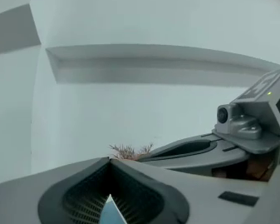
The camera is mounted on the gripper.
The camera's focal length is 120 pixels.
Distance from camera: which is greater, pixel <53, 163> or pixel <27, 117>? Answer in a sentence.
Pixel <53, 163> is the more distant one.

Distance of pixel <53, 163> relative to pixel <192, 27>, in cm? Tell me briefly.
Close to 105.2 centimeters.

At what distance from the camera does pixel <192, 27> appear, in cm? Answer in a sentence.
It's about 56.0 centimeters away.

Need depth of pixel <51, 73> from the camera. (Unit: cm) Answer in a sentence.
I'd say 53.1 centimeters.

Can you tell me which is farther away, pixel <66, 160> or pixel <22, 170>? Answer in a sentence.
The farther one is pixel <66, 160>.

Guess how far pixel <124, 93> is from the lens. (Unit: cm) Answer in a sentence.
Pixel <124, 93> sits about 66.1 centimeters away.

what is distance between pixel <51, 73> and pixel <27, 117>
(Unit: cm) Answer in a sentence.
It's about 26.6 centimeters.

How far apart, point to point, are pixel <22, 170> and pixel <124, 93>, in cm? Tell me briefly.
Best guess: 63.7 centimeters.

